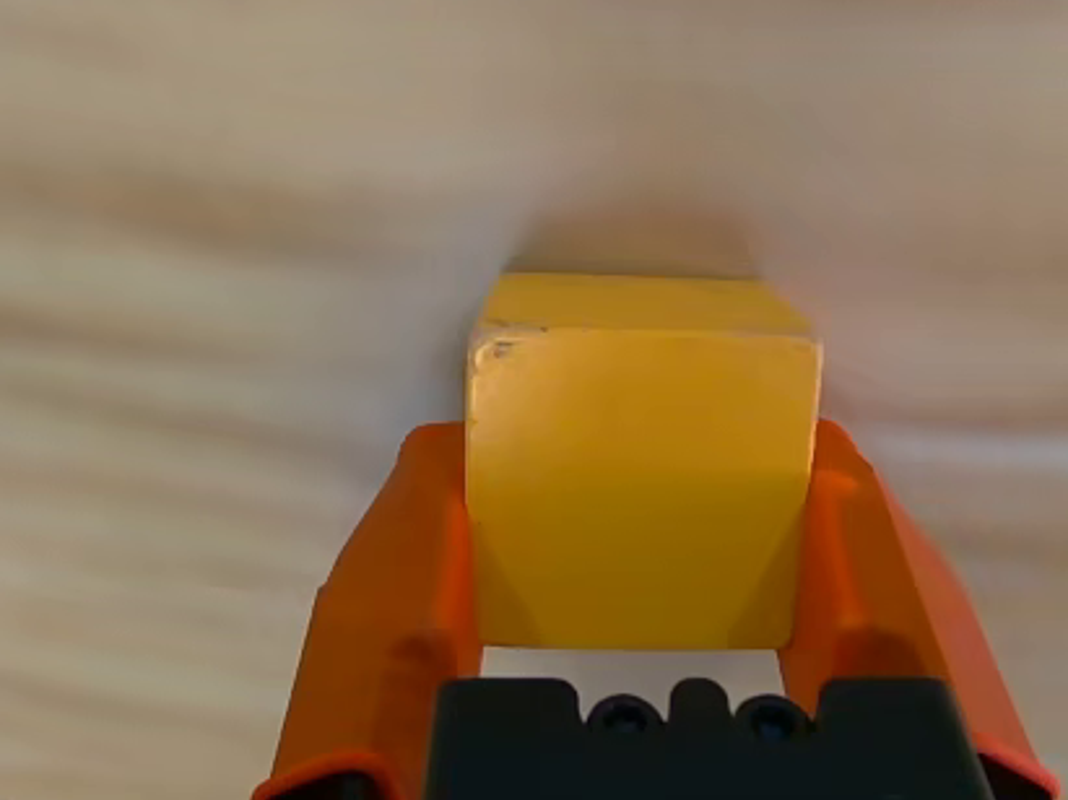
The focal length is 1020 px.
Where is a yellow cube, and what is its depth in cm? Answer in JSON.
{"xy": [643, 411], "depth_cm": 11.8}
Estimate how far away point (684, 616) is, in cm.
12.7
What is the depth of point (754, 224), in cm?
14.7
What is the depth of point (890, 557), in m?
0.110
